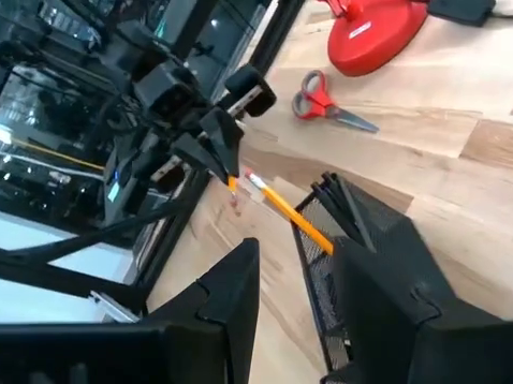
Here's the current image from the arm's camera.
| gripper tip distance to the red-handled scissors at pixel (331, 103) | 39.1 cm |
